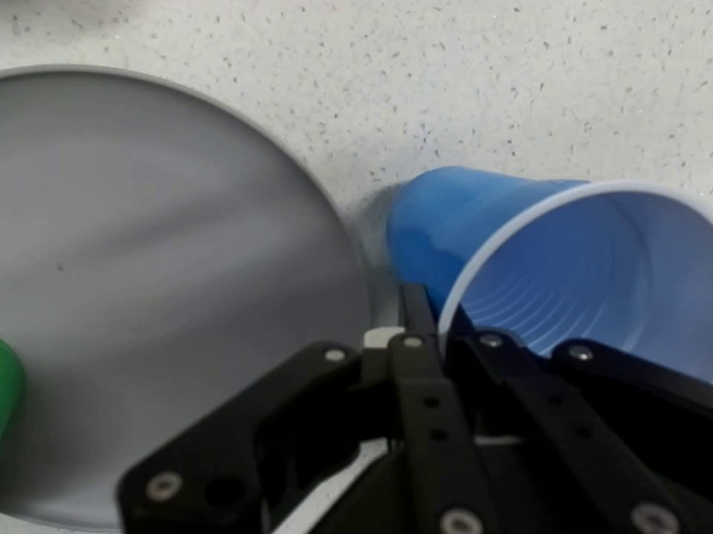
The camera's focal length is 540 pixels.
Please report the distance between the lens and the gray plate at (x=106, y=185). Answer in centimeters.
24.6 centimeters.
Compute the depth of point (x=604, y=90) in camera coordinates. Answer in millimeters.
I'd estimate 271 millimeters.
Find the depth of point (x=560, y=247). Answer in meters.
I'd say 0.214 meters.
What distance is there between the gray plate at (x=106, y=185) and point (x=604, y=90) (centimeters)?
It comes to 24.1 centimeters.
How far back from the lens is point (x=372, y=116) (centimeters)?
That's 25.8 centimeters.
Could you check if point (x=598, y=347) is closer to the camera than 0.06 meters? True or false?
False.
